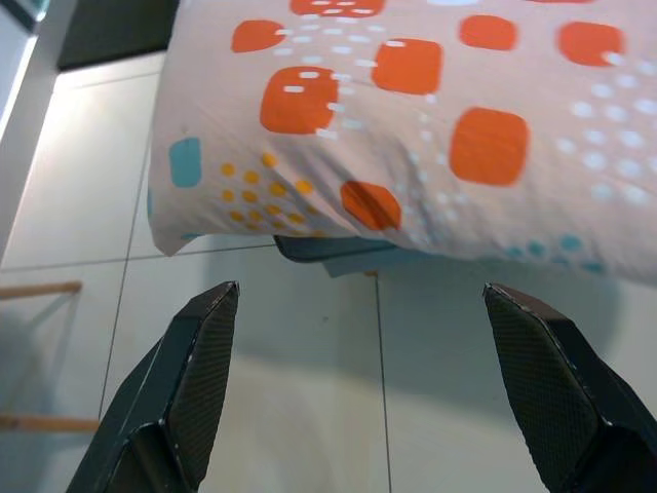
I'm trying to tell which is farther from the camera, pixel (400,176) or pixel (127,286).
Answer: Pixel (127,286)
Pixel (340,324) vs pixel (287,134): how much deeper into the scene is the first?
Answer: Around 19.8 in
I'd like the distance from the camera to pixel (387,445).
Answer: Around 27.3 in
